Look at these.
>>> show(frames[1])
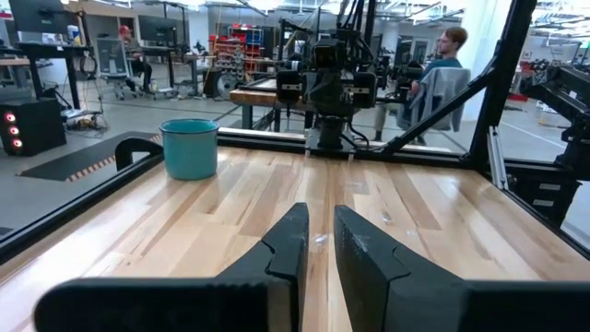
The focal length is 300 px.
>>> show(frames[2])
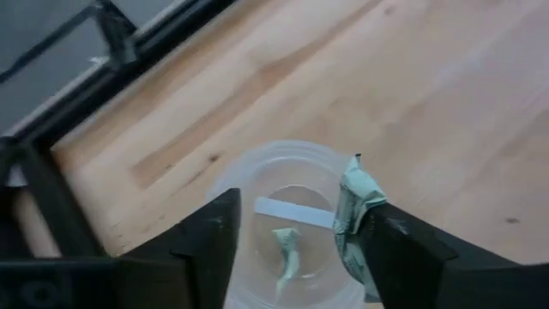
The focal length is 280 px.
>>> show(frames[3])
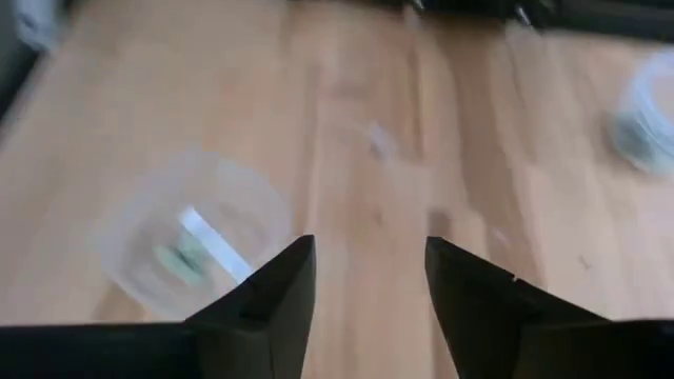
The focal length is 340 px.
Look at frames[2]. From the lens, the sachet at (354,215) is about 10.2 cm away.
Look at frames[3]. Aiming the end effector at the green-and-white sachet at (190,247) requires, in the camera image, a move down.
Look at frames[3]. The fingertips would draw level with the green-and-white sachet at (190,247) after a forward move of 10.4 cm.
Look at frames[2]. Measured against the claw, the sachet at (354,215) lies right.
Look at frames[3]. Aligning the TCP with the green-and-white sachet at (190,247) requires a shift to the left.
